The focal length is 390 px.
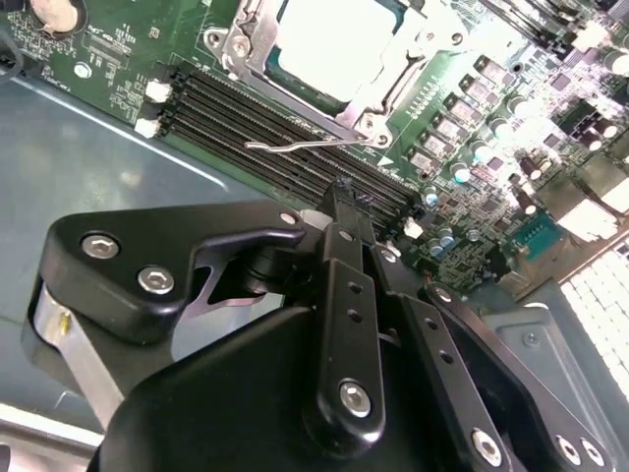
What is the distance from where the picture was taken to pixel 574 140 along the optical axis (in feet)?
0.634

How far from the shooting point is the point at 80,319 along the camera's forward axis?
0.070 m

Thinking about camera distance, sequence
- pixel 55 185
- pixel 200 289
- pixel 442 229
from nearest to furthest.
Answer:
pixel 200 289
pixel 55 185
pixel 442 229

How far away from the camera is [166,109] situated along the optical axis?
0.615ft

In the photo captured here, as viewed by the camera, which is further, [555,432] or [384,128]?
[384,128]

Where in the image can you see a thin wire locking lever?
(306, 145)

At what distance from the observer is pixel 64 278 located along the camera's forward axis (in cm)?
6.9

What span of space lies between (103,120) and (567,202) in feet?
0.784

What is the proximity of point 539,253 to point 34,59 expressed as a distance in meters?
0.287

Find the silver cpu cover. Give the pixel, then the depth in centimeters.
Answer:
(388, 74), 17.6 centimeters

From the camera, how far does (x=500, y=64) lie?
175 millimetres

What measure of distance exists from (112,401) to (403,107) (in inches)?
6.86

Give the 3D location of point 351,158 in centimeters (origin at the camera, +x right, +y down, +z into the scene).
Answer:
(2.0, -4.0, 20.7)

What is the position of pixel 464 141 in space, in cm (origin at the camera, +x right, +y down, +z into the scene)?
(7.7, -4.7, 19.9)

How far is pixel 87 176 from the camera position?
0.171 metres

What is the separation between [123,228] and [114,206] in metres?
0.101

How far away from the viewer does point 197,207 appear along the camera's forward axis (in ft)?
0.321

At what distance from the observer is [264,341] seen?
75 millimetres

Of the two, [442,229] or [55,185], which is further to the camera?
[442,229]
